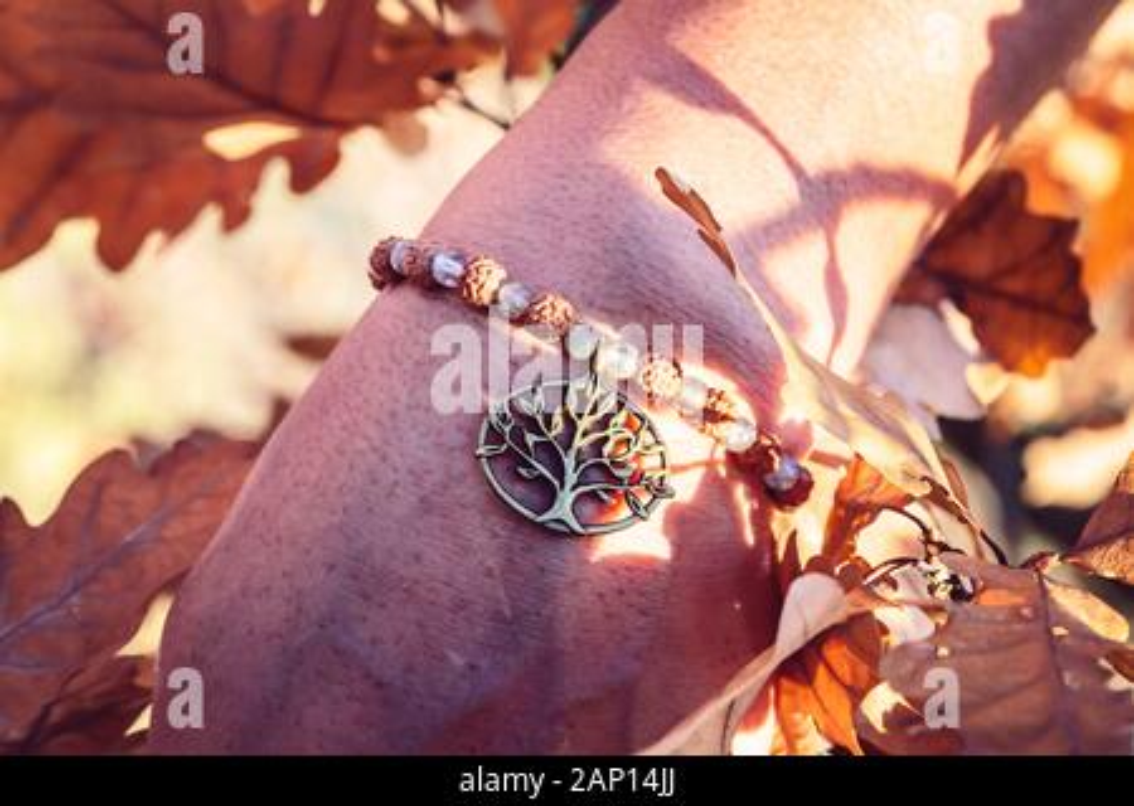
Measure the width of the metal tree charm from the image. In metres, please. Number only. 0.026
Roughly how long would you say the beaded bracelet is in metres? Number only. 0.065
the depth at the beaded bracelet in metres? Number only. 0.273
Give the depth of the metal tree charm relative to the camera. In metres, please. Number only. 0.272
